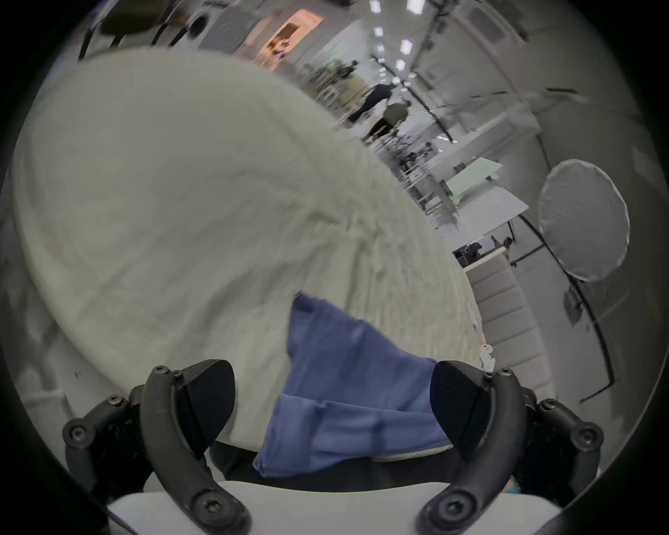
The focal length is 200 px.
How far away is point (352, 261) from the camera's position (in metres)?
0.260

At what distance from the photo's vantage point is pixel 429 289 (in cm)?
46.0

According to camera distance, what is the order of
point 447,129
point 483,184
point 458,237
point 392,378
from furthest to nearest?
point 447,129 → point 483,184 → point 458,237 → point 392,378

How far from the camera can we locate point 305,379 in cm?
13.6

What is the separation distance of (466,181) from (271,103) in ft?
14.415

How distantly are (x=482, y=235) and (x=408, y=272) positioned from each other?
2.911m

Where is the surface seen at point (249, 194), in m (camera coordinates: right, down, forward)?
(-0.089, -0.077, 0.186)

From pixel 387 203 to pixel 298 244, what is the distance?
1.392 ft

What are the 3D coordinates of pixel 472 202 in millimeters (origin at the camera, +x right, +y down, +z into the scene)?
(2670, -1282, 3116)

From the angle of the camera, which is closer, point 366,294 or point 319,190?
point 366,294

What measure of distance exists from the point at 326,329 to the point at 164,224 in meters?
0.159

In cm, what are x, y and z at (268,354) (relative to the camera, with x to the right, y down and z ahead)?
(-4.7, 6.1, 12.7)

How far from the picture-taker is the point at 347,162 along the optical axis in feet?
1.554

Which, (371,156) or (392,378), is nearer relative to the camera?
(392,378)

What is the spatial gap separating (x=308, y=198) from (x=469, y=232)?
331.6 centimetres

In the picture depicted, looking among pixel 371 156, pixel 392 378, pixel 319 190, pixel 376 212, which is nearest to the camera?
pixel 392 378

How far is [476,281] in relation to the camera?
1186 millimetres

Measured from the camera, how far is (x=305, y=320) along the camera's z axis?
162 millimetres

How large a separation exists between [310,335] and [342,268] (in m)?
0.102

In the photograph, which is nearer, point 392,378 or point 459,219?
point 392,378

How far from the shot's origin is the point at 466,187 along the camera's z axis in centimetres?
323.0

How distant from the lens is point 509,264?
1029 mm

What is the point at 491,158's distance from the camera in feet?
13.479
